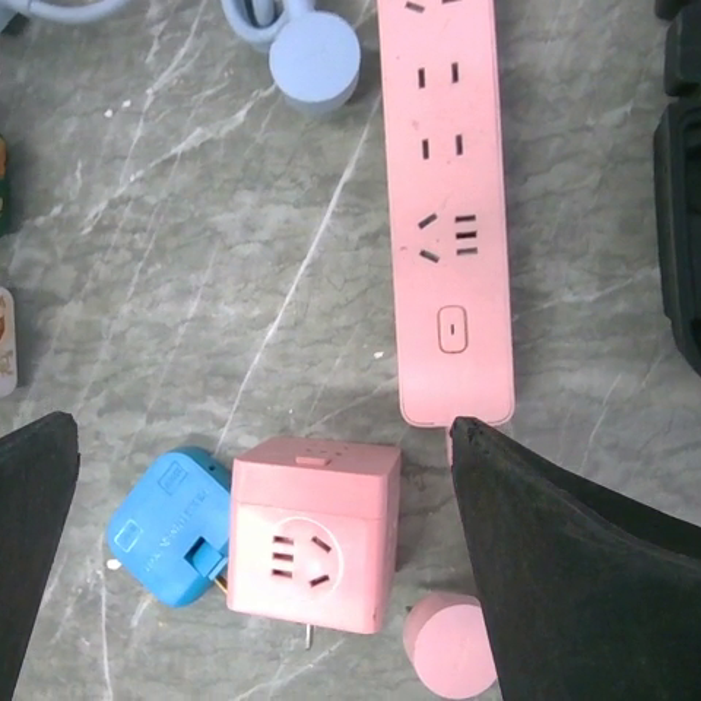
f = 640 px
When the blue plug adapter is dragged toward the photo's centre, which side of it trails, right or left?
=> left
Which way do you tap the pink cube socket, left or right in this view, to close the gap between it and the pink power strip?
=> right
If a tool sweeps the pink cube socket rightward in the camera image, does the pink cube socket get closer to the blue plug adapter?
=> no
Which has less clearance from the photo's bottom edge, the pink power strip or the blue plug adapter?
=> the blue plug adapter
